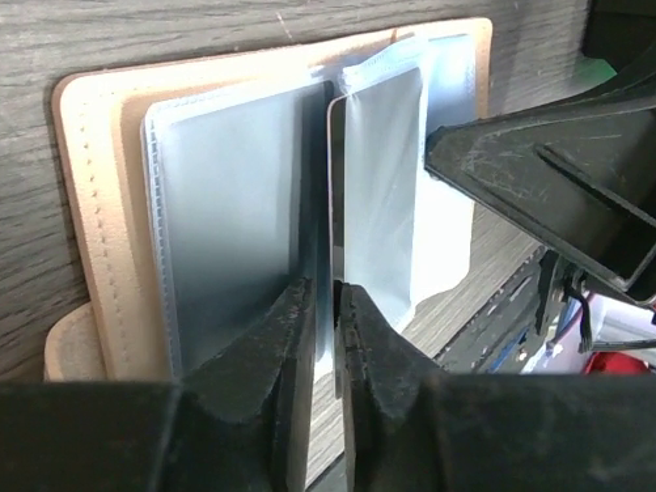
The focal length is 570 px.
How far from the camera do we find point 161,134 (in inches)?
4.11

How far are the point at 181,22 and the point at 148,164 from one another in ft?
0.09

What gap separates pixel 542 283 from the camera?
0.41 m

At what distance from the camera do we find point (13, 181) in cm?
9.0

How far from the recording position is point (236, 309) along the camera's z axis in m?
0.13

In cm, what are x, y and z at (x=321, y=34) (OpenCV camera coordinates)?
(-0.2, -5.2, 13.9)

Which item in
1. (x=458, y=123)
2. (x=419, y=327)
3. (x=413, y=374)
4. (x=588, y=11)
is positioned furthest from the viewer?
(x=588, y=11)

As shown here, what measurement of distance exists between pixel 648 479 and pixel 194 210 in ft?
0.32

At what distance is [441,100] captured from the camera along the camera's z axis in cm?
18.5

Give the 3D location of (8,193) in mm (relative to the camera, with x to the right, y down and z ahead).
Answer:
(-51, -8, 89)

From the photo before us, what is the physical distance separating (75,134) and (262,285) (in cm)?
5.8

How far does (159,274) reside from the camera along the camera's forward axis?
11.2cm

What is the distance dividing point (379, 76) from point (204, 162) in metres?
0.06

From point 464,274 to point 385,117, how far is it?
0.408ft

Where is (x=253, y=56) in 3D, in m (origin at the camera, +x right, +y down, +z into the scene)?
(-0.016, -0.041, 0.120)

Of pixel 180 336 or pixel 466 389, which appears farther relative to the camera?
pixel 180 336

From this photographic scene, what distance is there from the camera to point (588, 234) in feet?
0.62

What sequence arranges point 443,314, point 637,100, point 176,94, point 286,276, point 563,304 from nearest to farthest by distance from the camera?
point 176,94, point 286,276, point 637,100, point 443,314, point 563,304

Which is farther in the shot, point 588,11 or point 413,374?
point 588,11

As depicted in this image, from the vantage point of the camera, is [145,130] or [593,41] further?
[593,41]

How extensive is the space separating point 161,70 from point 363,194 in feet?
0.22

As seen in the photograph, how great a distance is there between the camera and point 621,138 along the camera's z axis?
0.18m

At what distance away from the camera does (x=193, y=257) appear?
11.8 cm
